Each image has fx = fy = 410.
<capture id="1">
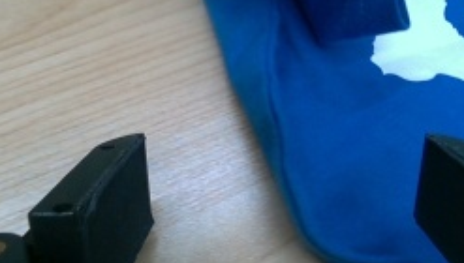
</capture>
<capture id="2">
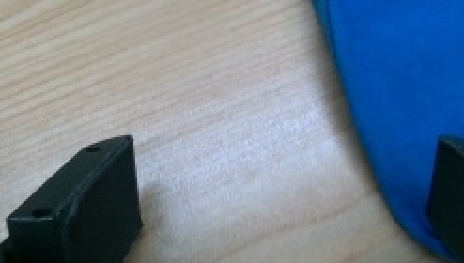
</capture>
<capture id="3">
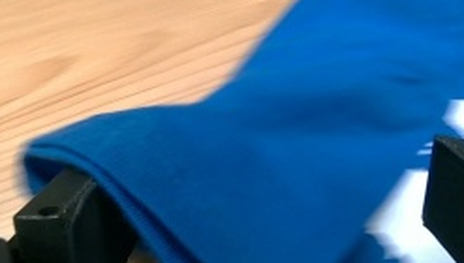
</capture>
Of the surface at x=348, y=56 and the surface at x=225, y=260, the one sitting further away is the surface at x=348, y=56.
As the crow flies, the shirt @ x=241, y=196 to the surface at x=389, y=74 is 0.072 m.
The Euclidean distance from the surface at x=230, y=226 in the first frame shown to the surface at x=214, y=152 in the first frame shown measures 0.023 m.
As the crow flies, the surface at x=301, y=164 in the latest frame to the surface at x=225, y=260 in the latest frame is 0.034 m.
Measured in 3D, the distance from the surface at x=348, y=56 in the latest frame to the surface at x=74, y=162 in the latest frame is 0.098 m.
